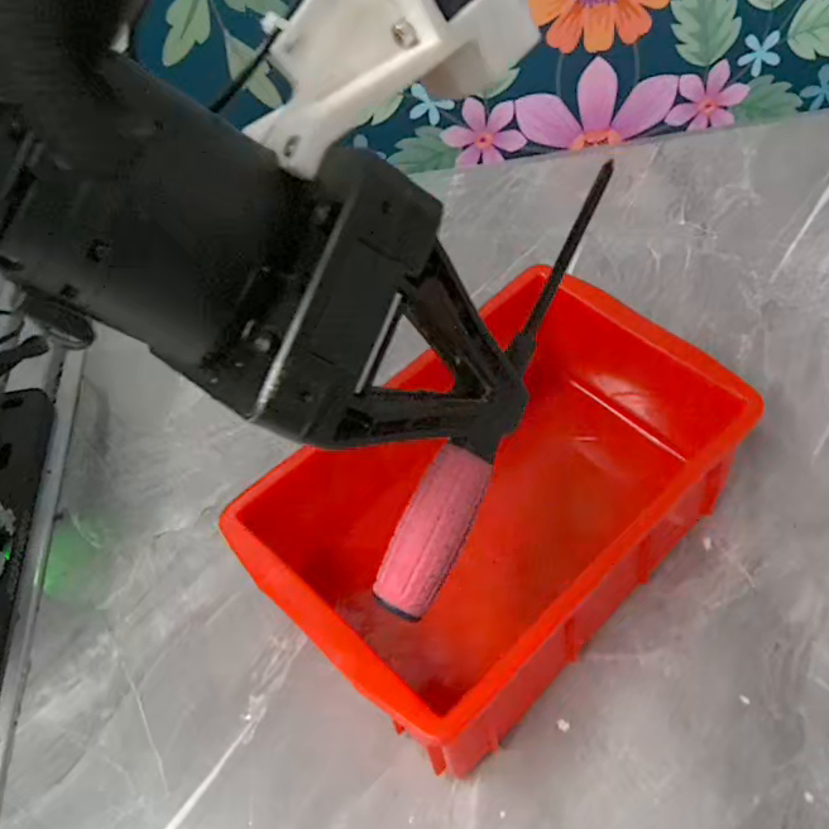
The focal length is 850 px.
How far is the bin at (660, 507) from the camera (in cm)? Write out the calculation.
Physical span ≈ 18.9 cm
Edges: (327, 659), (680, 339)
Span in the image = √((680 - 327)² + (659 - 339)²) = 476 px
Depth = focal length × physical span / span in the image = 850 × 18.9 / 476 = 33.7 cm
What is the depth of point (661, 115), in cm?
63.5
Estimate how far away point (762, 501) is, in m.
0.394
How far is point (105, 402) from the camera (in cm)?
45.6
